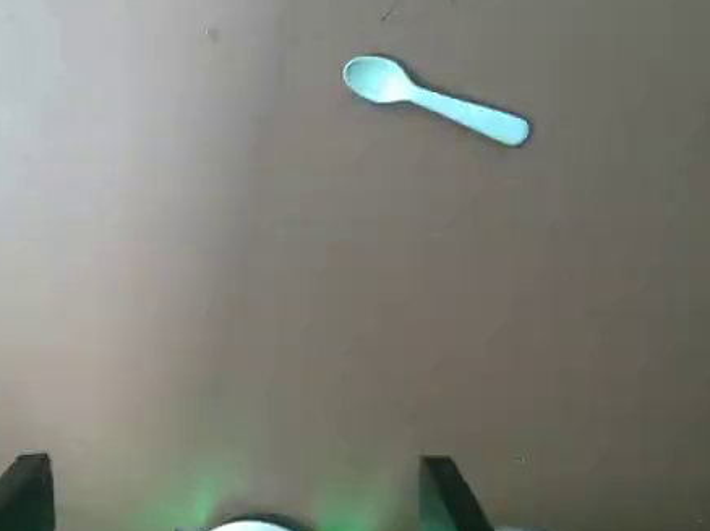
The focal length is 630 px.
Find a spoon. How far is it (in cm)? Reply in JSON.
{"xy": [436, 106], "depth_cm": 50.3}
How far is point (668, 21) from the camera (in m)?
0.466
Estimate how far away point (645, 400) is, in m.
0.609
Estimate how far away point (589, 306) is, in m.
0.569
